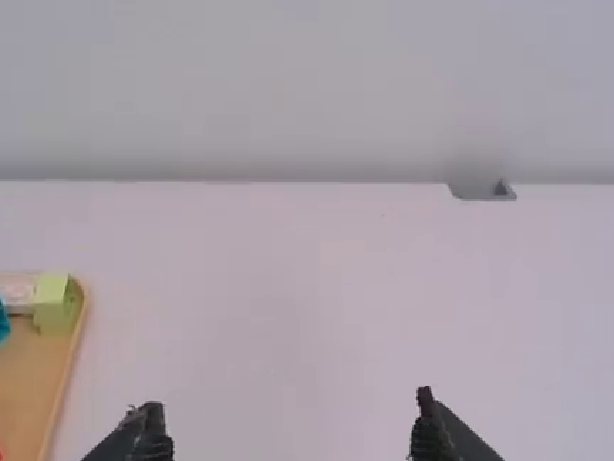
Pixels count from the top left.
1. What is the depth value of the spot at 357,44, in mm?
524 mm
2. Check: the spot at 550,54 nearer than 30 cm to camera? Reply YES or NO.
NO
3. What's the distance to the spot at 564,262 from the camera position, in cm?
49.2 cm
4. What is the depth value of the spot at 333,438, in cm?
33.8 cm
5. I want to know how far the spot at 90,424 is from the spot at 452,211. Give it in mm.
372 mm
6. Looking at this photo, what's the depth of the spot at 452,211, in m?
0.545 m
